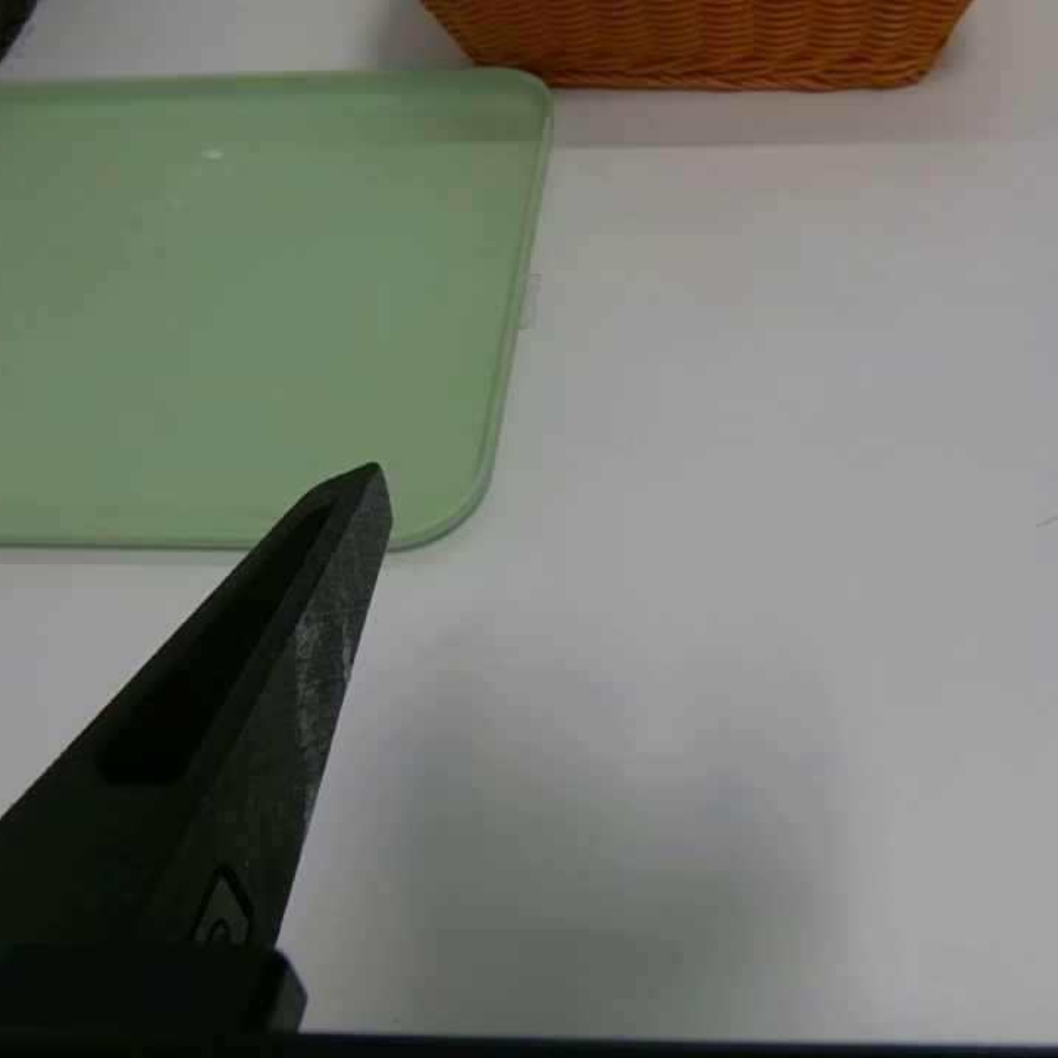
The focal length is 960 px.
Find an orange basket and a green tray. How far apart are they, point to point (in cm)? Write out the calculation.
Orange basket: at (813, 46), depth: about 43.2 cm
Green tray: at (113, 299), depth: about 40.8 cm
Difference across the image: about 32.8 cm
Depth difference = 43.2 - 40.8 = 2.4 cm
Distance = sqrt(difference across the image^2 + depth difference^2) = sqrt(32.8^2 + 2.4^2) = 32.9 cm
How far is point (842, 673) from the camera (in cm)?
30.3
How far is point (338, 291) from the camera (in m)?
0.402
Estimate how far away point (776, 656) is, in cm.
30.7
